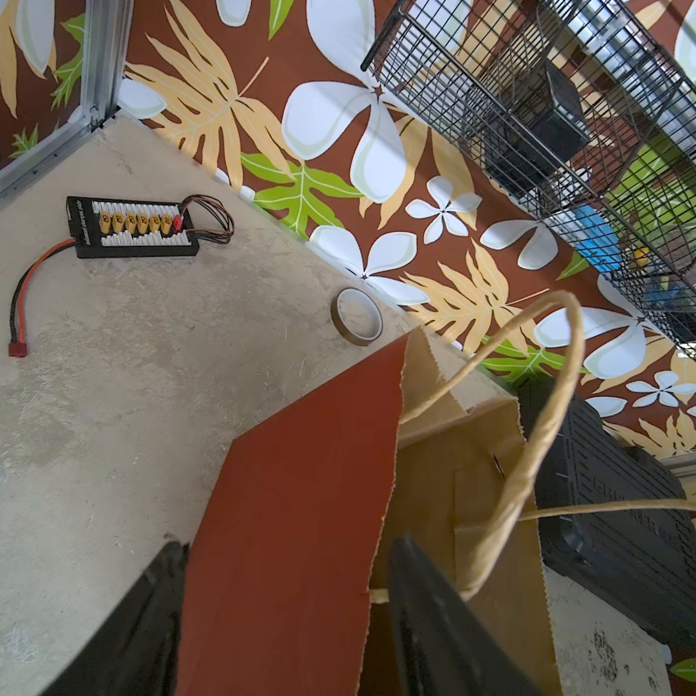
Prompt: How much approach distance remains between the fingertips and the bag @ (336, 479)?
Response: 0.094 metres

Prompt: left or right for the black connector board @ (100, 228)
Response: left

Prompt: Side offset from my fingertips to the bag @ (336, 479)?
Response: right by 0.022 metres

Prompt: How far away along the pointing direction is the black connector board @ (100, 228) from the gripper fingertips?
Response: 0.384 metres

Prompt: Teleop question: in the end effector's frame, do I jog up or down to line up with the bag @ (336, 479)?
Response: down

